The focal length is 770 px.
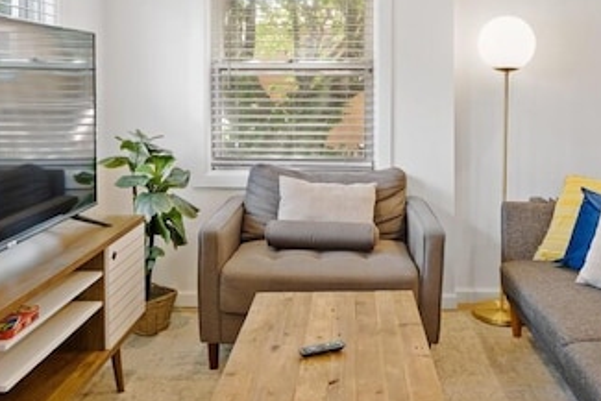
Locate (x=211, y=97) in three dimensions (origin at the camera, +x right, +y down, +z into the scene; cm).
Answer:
(-50, -59, 448)

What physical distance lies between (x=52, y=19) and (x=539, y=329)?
2.66 meters

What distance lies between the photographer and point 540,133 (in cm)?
448

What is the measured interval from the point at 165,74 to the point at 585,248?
2518 mm

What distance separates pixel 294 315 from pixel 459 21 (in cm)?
246

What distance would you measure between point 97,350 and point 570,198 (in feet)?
7.64

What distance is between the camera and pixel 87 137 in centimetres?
335

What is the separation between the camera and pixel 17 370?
2.26 meters

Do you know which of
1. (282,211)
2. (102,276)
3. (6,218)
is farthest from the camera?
(282,211)

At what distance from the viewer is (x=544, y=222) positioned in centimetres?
375

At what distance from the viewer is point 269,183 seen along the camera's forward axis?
4.13 metres

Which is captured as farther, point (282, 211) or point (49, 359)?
point (282, 211)

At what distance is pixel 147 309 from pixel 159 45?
1532 mm

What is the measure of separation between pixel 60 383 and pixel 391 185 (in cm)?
207

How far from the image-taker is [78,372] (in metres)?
2.78

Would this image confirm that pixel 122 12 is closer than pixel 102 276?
No

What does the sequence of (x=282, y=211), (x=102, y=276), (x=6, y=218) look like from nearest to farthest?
1. (x=6, y=218)
2. (x=102, y=276)
3. (x=282, y=211)

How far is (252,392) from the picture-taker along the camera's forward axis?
196 cm

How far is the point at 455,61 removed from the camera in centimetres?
447

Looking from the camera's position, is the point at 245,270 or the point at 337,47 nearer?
the point at 245,270

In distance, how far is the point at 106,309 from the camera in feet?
9.94

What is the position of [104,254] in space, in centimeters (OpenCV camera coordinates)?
(-76, 21, 304)

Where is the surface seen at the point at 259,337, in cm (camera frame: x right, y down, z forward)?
(-13, 44, 244)
